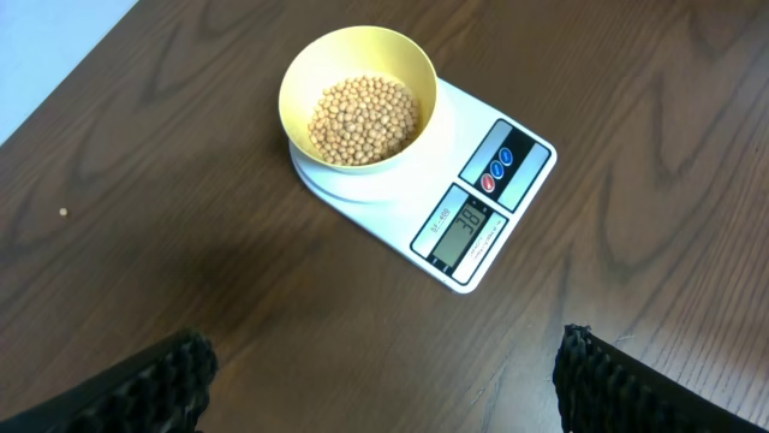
Measured against the claw, the white scale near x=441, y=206 lies right.
With the gripper as reference, the pale yellow bowl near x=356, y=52 sits to the left.
The along-axis distance from the fingertips to the pale yellow bowl works out to 27.4 cm.
Along the tool axis, the white scale sits beyond the tool tip by 22.0 cm.
Seen from the hand camera, aiming at the pale yellow bowl calls for a shift up.
